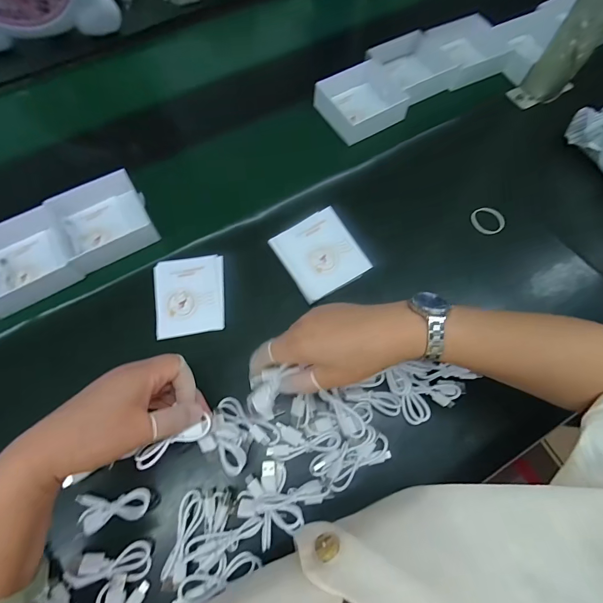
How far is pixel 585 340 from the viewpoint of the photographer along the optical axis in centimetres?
28.6

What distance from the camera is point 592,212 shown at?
479 mm

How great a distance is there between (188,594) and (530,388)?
340 mm

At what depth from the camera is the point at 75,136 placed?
2.366 feet

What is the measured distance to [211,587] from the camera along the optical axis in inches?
11.96

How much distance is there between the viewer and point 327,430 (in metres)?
0.354

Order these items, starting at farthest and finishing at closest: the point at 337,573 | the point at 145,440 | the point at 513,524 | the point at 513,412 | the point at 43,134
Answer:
the point at 43,134
the point at 513,412
the point at 145,440
the point at 337,573
the point at 513,524

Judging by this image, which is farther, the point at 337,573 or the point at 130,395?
the point at 130,395

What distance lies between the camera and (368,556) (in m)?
0.222

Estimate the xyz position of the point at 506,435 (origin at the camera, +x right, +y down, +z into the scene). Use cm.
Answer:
(20.5, 13.5, 35.5)

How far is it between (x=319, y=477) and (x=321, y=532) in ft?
0.255

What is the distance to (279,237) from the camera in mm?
416

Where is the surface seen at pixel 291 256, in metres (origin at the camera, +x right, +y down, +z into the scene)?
(-0.011, -0.052, 0.410)

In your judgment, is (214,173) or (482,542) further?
(214,173)

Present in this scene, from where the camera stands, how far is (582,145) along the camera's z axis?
1.552ft

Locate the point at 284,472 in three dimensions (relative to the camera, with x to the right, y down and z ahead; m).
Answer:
(-0.017, 0.166, 0.344)

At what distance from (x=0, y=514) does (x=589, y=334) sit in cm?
43.2

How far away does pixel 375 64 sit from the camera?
1.718ft

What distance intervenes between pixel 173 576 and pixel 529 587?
276mm

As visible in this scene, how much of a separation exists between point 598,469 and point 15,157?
0.958m

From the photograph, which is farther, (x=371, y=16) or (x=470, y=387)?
(x=371, y=16)

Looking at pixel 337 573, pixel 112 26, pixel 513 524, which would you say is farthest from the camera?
pixel 112 26

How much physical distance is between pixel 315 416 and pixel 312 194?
273 millimetres
